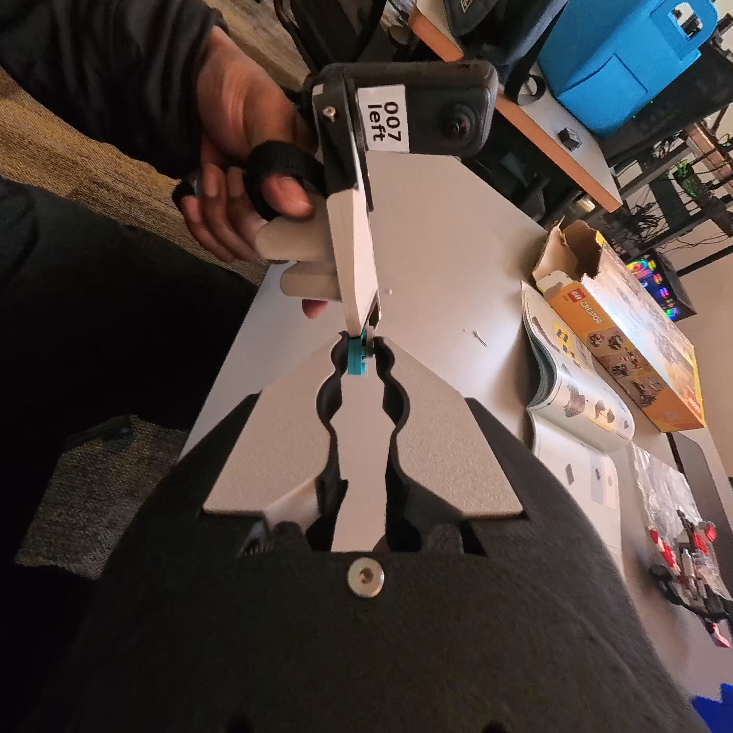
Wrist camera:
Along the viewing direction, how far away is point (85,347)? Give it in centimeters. 25.8 cm.
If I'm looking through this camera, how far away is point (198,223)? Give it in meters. 0.186 m.
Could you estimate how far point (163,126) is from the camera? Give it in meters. 0.176 m.
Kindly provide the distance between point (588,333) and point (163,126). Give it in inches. 19.2 in.
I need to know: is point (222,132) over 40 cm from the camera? No.
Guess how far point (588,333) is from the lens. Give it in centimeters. 41.5 cm.
